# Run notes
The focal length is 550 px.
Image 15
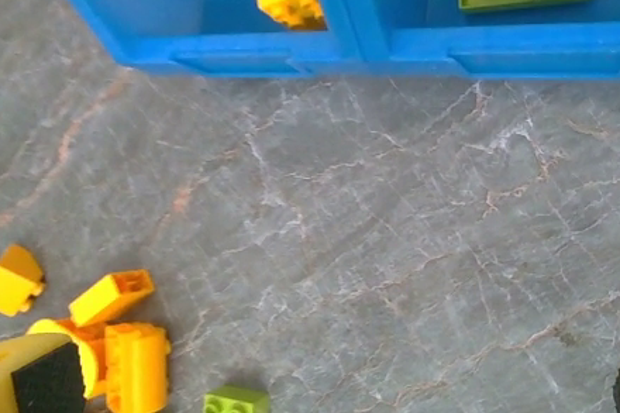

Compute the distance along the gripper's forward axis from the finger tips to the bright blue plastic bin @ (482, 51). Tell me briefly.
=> 16.3 centimeters.
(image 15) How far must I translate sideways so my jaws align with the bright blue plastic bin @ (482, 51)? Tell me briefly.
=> Close to 5.8 centimeters right.
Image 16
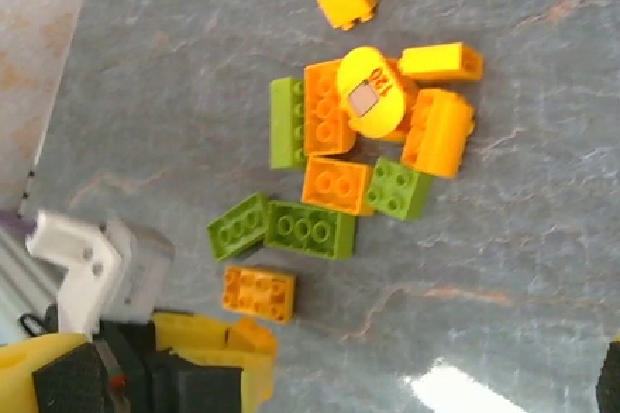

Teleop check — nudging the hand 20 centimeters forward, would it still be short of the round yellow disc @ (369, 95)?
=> Yes.
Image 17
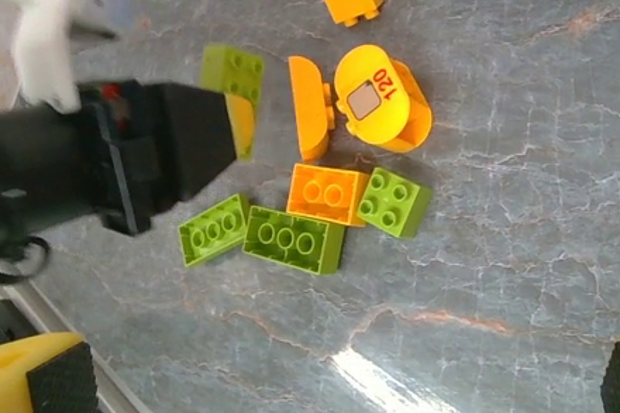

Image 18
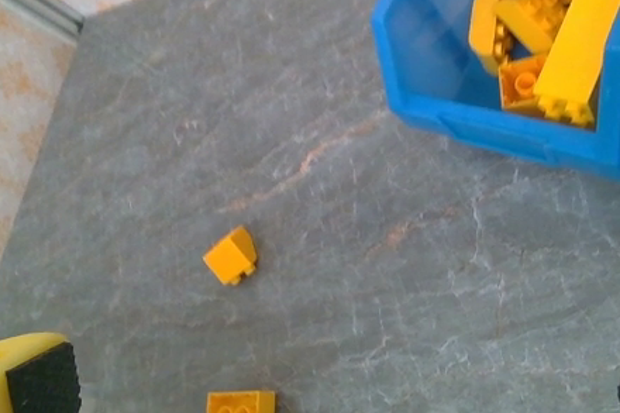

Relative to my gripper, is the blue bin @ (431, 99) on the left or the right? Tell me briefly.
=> Hmm, right.
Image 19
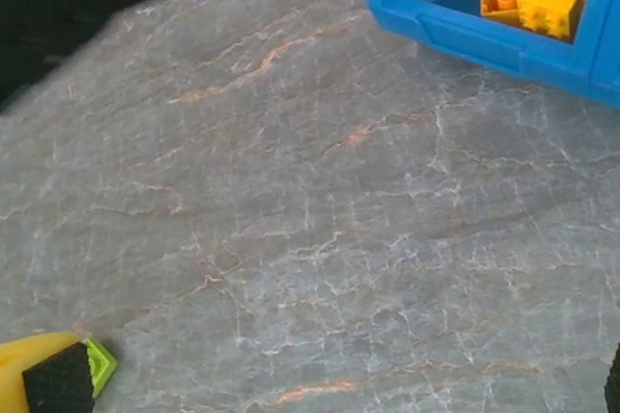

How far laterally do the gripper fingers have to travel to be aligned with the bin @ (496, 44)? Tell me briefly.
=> It comes to 9.0 centimeters right.
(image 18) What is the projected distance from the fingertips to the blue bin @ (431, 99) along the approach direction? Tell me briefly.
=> 27.5 centimeters.
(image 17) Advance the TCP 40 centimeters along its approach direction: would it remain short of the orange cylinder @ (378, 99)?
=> No.
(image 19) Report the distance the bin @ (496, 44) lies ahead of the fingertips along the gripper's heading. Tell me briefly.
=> I'd say 25.7 centimeters.
